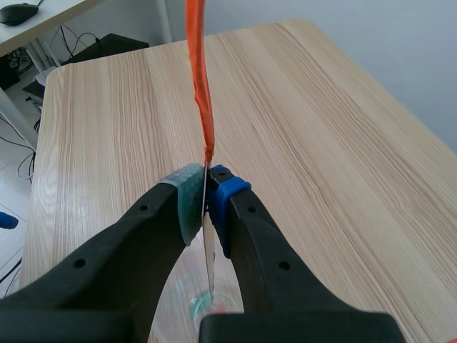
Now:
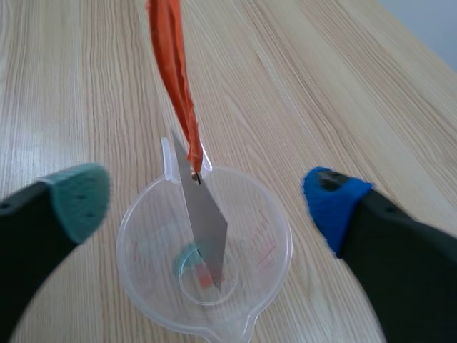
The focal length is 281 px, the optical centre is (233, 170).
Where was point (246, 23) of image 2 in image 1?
[243, 96]
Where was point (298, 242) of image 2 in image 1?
hidden
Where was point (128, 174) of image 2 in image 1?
hidden
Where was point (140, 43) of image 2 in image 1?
[158, 123]
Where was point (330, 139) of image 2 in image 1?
[314, 197]
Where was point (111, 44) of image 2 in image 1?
[135, 126]
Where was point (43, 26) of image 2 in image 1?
[83, 114]
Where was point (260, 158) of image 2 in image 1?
hidden
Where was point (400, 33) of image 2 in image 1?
[376, 92]
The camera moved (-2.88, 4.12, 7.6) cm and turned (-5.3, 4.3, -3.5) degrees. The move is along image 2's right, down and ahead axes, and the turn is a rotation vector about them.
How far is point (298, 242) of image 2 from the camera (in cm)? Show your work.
Match in image 1: hidden, so can't triangulate
Depth ≈ 24.6 cm
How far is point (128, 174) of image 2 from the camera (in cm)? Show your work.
Match in image 1: hidden, so can't triangulate
Depth ≈ 27.1 cm
